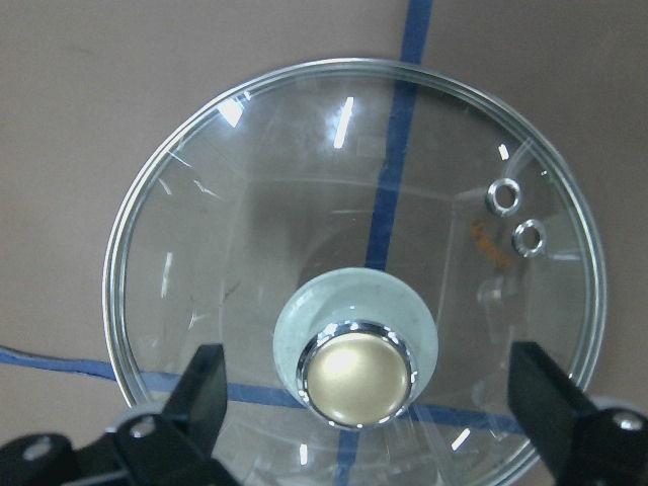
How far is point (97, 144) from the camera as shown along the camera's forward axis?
0.220 metres

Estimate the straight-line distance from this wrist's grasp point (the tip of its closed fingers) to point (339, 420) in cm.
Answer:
3.3

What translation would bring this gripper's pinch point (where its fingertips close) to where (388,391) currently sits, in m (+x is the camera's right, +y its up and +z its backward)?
(0.009, -0.015, -0.012)

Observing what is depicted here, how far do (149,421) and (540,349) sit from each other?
105mm

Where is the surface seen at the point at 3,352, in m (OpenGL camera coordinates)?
(-0.170, -0.058, -0.244)

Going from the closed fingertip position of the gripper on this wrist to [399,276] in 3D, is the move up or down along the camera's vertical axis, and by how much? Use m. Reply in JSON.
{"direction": "up", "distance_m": 0.021}

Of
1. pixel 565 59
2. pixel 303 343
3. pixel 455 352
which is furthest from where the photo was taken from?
pixel 455 352

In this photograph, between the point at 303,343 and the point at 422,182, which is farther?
the point at 422,182

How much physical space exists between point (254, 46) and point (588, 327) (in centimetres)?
20.8

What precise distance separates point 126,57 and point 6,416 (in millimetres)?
199

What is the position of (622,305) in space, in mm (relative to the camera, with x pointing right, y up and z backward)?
(143, -31, -233)

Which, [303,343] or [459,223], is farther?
[459,223]

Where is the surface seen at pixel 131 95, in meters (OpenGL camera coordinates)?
(-0.091, 0.066, -0.215)

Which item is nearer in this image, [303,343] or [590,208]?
[303,343]

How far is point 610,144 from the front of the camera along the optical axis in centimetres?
21.5

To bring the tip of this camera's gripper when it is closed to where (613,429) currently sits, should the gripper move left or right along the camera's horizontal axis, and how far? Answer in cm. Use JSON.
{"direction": "right", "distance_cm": 4.7}

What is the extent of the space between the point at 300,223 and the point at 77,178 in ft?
0.352

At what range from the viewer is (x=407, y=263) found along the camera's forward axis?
230mm

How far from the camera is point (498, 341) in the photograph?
0.779 feet

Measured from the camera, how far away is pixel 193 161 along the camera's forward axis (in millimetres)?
220

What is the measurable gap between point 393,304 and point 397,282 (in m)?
0.011

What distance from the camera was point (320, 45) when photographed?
20.8 centimetres

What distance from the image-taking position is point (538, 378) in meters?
0.124

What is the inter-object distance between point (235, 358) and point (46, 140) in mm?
138

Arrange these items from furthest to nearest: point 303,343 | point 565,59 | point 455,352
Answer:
point 455,352
point 565,59
point 303,343

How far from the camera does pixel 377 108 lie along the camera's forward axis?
0.701ft

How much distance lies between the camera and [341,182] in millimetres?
221
